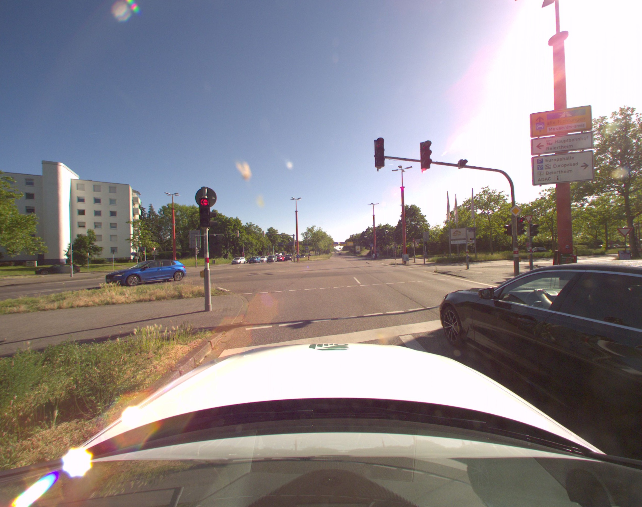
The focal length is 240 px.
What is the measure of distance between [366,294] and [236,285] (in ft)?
23.5

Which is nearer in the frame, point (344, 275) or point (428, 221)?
point (344, 275)

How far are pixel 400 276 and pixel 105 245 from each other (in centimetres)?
6749

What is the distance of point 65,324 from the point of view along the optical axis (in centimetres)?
583

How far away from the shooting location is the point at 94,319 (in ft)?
20.7

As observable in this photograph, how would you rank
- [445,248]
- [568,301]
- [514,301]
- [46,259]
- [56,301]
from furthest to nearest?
[445,248]
[46,259]
[56,301]
[514,301]
[568,301]

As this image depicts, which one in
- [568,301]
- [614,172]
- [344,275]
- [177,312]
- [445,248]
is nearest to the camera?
[568,301]

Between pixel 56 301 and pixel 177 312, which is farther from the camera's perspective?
pixel 56 301

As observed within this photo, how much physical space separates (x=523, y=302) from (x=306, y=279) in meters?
12.5

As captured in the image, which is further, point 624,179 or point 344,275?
point 624,179

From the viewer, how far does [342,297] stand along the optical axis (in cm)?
853

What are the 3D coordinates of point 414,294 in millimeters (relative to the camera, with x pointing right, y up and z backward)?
(3235, -1540, -8787)

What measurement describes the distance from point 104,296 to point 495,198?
4287 centimetres

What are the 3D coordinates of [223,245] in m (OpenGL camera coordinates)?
(-26.69, 1.76, -62.59)

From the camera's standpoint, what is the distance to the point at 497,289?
10.2 ft

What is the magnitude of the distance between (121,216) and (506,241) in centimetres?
10253

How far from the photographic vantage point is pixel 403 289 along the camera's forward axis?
1017 cm

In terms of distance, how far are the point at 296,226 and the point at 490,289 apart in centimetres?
4608

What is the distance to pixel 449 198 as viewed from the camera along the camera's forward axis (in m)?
34.5

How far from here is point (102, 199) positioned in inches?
2151

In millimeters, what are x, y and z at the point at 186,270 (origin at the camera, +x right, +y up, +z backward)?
(-9609, -1283, -16571)

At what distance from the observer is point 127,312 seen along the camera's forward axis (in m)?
6.99

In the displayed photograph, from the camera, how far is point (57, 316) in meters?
6.77
